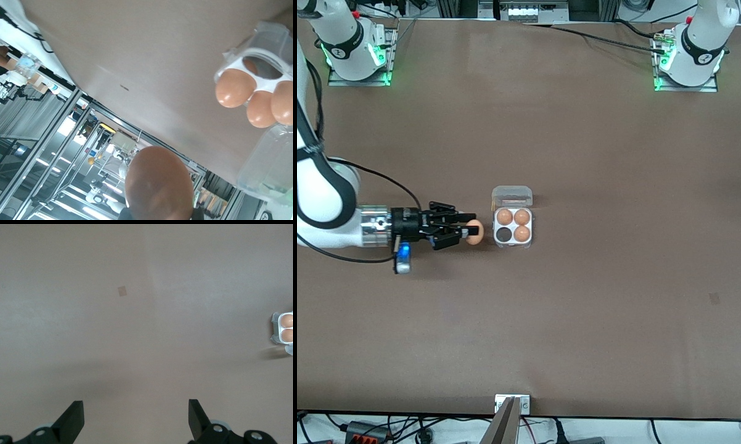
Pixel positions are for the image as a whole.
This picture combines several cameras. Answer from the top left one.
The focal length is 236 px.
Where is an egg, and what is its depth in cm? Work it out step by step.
Pixel: (159, 191)
Edge pixels: (126, 192), (193, 192)
Size in the image = 193 − 126 = 67 px
True size ≈ 4.4 cm
Depth = focal length × true size ÷ size in the image = 236 × 4.4 ÷ 67 = 15.5 cm
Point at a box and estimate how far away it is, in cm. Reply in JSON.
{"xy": [276, 39], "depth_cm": 21.3}
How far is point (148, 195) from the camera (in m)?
0.143
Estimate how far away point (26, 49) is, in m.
1.126
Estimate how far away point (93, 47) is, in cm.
54.7
